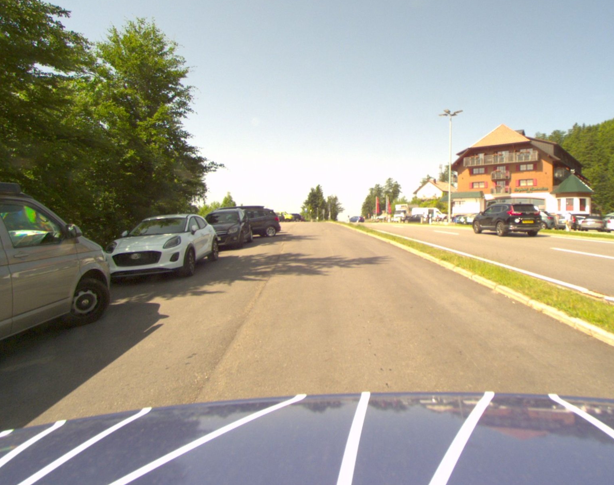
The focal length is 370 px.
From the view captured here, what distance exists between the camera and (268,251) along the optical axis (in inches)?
569

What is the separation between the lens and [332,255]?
1225 centimetres

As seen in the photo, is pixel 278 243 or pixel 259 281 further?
pixel 278 243

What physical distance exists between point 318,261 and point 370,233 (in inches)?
417

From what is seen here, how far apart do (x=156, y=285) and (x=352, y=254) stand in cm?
569

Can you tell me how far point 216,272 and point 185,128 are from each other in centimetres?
1095

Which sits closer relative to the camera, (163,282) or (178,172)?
(163,282)

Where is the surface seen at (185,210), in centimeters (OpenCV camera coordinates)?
(-1206, -358, 4054)

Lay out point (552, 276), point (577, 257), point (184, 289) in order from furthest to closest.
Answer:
point (577, 257) → point (184, 289) → point (552, 276)

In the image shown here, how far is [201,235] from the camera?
11.0m

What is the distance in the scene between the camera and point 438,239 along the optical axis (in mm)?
16743

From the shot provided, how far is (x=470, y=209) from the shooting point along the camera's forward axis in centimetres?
6844

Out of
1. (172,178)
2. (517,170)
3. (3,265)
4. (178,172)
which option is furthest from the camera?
(517,170)

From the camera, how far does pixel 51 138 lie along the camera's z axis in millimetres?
9946

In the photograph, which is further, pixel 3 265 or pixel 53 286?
pixel 53 286

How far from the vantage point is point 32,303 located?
4.98 metres

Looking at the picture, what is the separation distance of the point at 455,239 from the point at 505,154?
188 feet

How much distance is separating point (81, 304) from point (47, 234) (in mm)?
1097

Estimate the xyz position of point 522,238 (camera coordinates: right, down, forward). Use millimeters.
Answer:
(10299, -143, 15912)

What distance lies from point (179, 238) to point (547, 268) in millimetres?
9065

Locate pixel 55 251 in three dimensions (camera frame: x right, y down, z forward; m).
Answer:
(-3.19, 0.08, 5.45)

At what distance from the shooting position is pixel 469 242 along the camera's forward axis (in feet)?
49.7

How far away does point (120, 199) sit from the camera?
15.2 m
